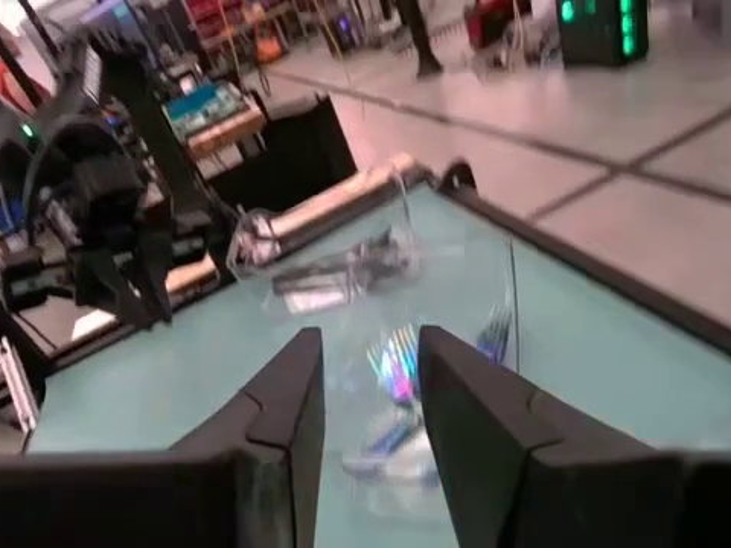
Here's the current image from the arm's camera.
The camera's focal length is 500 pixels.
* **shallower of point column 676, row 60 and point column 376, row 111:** point column 676, row 60
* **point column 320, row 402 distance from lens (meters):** 0.1
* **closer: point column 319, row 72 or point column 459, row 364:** point column 459, row 364
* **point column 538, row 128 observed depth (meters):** 2.9
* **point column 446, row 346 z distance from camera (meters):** 0.1
